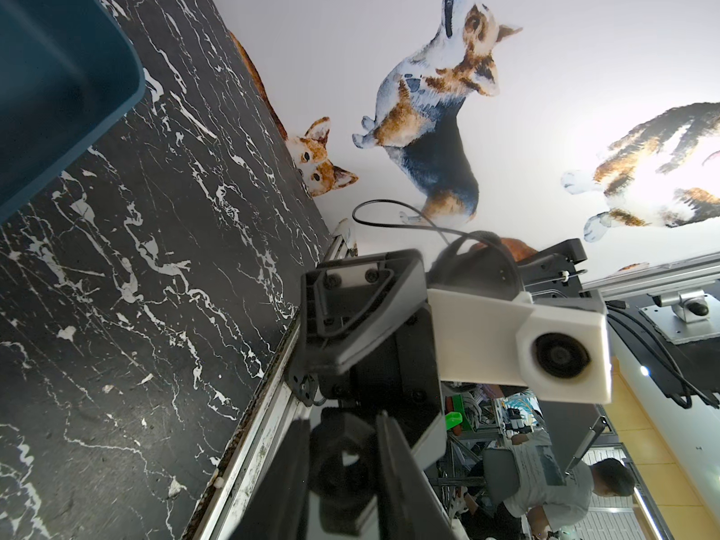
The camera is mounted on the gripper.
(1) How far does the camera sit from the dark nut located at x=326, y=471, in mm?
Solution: Around 88 mm.
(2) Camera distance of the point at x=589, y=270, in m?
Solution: Around 0.668 m.
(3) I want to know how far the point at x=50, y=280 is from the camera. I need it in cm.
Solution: Around 21.6 cm.
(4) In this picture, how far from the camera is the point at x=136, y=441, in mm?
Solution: Around 242 mm.
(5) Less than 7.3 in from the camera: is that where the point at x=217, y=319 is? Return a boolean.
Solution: False
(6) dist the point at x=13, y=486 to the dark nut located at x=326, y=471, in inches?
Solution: Around 9.2 in.
